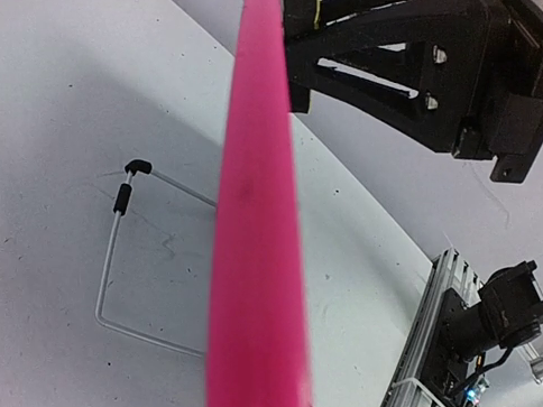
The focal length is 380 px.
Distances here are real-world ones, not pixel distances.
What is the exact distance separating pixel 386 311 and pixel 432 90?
363mm

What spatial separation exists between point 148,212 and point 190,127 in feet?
0.490

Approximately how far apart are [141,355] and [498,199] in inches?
21.14

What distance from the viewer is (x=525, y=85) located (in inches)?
3.97

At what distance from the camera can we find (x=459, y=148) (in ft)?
0.459

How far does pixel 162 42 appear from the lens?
1.759 feet

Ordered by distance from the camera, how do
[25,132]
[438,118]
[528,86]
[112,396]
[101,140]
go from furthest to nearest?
1. [101,140]
2. [25,132]
3. [112,396]
4. [438,118]
5. [528,86]

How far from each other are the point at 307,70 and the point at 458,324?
16.24 inches

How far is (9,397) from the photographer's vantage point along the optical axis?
178 mm

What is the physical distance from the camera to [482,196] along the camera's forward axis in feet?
1.754

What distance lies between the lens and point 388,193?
1.976 ft

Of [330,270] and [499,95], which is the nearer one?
[499,95]

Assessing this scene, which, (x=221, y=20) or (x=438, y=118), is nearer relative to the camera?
(x=438, y=118)

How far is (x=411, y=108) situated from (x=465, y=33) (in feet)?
0.143

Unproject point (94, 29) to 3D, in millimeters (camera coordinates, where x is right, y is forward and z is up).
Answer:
(-250, 464, 247)

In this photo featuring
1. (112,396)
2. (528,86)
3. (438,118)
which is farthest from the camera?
(112,396)

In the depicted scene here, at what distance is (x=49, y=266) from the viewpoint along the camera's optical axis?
0.250 meters

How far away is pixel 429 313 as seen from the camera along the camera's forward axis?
0.469 metres

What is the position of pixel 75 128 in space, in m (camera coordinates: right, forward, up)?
(-0.195, 0.343, 0.076)

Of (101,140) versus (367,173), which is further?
(367,173)

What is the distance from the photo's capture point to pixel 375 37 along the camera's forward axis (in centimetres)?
12.4

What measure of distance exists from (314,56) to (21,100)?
0.329 meters

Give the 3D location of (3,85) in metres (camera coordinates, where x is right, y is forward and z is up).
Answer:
(-0.277, 0.318, 0.124)
